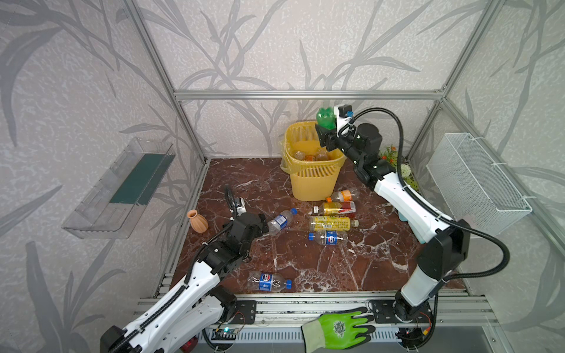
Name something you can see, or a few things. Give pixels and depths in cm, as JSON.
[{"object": "Pepsi bottle", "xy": [326, 238], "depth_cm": 86.7}, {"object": "small terracotta vase", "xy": [199, 223], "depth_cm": 88.7}, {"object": "green black work glove", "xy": [345, 330], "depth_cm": 70.4}]
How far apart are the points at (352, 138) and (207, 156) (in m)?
0.919
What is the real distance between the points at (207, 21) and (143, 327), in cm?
91.0
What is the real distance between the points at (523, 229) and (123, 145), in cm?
128.7
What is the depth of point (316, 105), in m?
1.017
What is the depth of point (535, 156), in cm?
62.2
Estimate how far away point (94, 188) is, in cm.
60.6
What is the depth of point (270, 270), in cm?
84.5
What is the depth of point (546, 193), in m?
0.593
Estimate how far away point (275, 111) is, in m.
1.053
